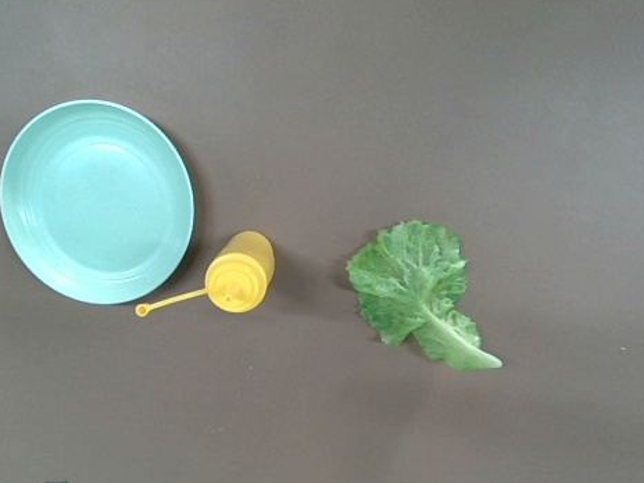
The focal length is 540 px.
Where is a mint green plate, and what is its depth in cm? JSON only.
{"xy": [96, 197], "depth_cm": 54.5}
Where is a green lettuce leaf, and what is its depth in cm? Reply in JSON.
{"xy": [408, 279], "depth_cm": 52.3}
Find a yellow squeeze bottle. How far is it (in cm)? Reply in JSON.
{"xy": [242, 269], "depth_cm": 40.8}
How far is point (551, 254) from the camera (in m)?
0.523
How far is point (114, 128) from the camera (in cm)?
51.9
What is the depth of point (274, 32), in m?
0.496
